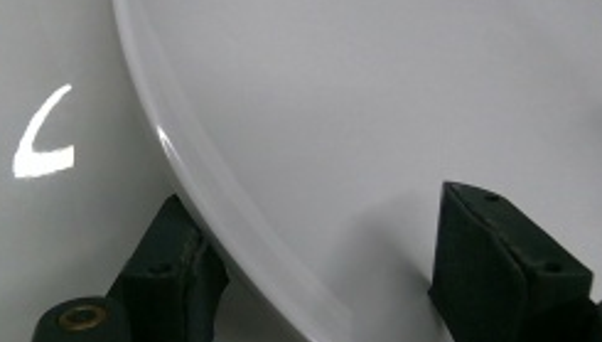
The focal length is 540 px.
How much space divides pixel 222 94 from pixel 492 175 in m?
0.076

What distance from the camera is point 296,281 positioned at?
9.2 centimetres

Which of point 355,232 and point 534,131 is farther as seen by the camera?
point 534,131

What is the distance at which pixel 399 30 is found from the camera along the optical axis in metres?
0.165

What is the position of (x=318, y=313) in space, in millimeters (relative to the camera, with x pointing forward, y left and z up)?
(90, -3, -24)

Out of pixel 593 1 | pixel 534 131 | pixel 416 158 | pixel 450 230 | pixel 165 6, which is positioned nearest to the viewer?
pixel 450 230

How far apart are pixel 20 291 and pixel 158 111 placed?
4.0cm

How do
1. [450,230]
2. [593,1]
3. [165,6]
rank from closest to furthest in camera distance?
1. [450,230]
2. [165,6]
3. [593,1]

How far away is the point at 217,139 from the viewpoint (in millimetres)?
101

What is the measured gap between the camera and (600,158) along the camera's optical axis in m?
0.176

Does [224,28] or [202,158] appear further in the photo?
[224,28]

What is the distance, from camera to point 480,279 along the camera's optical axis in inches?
3.13

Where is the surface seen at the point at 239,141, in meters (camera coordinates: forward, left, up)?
(0.104, 0.012, 0.006)

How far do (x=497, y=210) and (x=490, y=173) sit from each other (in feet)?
0.201

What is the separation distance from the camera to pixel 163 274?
2.80 inches

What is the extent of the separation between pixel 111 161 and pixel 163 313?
5.4 cm

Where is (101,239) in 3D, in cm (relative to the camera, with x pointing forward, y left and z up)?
(10.0, 3.8, -1.3)

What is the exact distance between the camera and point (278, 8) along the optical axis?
0.452 feet

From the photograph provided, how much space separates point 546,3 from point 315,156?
0.434 feet

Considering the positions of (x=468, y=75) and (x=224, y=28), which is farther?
(x=468, y=75)

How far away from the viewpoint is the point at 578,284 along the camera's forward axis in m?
0.068

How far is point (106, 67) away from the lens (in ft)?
0.406
